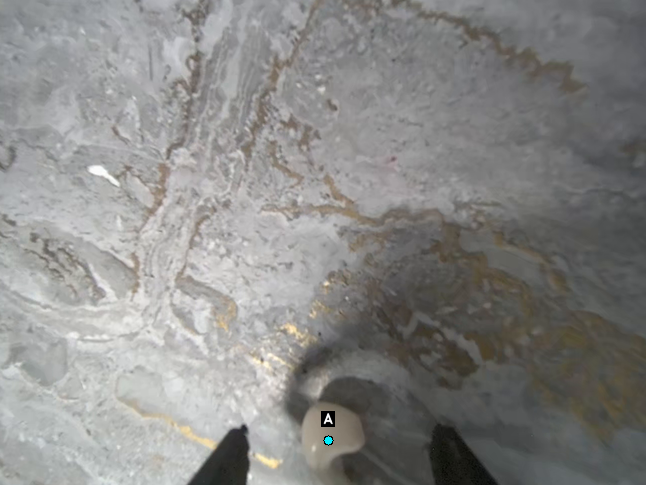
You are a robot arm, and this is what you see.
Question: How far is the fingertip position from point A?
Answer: about 0.3 centimeters

